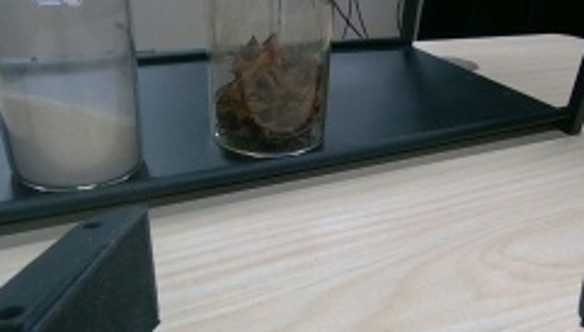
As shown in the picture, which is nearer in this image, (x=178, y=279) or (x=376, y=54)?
(x=178, y=279)

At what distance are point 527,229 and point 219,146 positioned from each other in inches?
6.41

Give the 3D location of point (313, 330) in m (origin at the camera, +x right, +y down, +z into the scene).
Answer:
(0.008, 0.057, 0.177)

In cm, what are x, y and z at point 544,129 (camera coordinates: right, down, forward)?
(17.5, -2.5, 35.4)

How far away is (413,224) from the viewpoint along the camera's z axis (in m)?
0.239

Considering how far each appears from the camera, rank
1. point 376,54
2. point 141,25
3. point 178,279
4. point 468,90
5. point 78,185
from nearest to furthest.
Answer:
point 178,279 < point 78,185 < point 468,90 < point 376,54 < point 141,25

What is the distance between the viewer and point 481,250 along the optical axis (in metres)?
0.223

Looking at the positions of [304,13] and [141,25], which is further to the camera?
[141,25]

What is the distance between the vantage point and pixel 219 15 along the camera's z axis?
25.3 centimetres

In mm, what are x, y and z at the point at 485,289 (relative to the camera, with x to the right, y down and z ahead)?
(76, 49, 199)

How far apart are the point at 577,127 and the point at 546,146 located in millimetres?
37

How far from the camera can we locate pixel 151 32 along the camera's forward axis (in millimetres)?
1584

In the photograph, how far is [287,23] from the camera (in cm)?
24.8

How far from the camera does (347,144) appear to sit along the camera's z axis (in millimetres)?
300

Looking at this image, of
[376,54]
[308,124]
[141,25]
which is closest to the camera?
[308,124]

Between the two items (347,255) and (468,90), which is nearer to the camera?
(347,255)

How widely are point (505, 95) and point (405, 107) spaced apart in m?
0.090

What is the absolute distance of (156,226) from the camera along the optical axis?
23.2 centimetres

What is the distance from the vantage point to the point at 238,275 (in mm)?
203

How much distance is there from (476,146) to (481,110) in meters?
0.048

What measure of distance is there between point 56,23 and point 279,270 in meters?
0.127

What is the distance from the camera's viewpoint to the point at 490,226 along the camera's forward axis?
0.240 metres

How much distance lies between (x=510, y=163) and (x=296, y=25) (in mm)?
152
